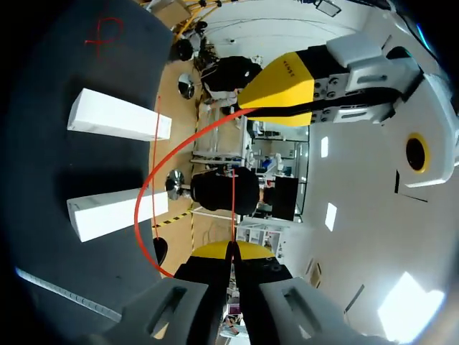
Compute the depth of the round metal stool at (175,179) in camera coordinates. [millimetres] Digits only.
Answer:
1736
